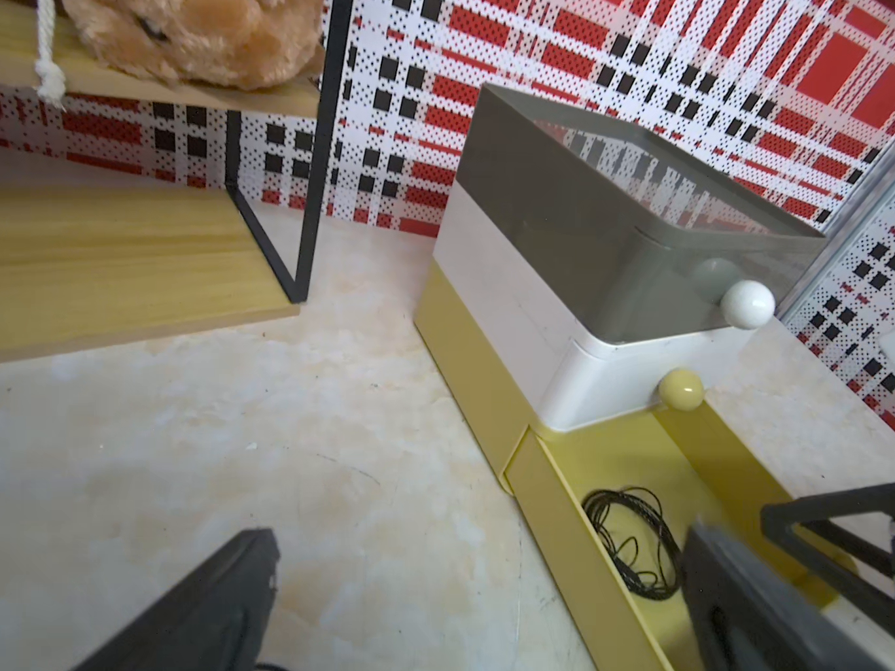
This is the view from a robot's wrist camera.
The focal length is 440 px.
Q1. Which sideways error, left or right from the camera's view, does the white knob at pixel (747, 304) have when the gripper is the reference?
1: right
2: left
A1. 1

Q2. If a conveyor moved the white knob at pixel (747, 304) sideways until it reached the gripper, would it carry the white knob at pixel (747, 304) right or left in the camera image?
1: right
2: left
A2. 2

